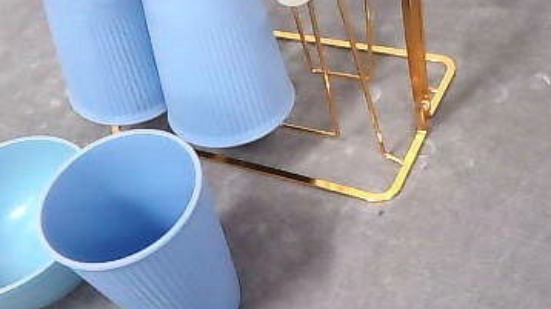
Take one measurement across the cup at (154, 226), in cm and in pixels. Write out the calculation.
Physical span ≈ 11.2 cm
Edge pixels: (68, 163), (238, 287)
Span in the image = √((238 − 68)² + (287 − 163)²) = 210 px
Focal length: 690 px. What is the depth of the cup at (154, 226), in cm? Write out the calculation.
Distance = focal length × physical span / span in the image = 690 × 11.2 / 210 = 36.8 cm
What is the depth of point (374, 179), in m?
0.441
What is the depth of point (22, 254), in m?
0.458
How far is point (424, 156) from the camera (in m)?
0.443
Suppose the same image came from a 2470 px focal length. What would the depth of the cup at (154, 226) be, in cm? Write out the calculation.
Distance = focal length × physical span / span in the image = 2470 × 11.2 / 210 = 131.7 cm
